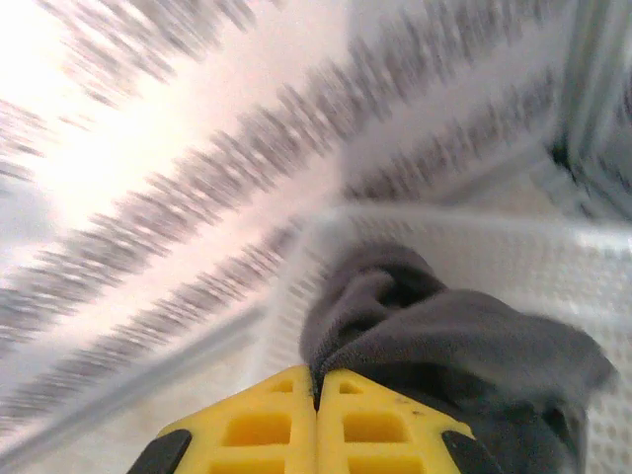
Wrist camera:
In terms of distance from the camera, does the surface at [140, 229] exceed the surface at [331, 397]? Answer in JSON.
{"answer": true}
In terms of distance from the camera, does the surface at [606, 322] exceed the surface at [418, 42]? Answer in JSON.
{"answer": true}
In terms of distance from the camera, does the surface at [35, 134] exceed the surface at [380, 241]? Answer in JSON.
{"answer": false}
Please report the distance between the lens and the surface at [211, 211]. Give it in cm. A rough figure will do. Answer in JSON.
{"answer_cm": 35}
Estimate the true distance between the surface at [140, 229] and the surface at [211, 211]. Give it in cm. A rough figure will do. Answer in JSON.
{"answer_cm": 6}
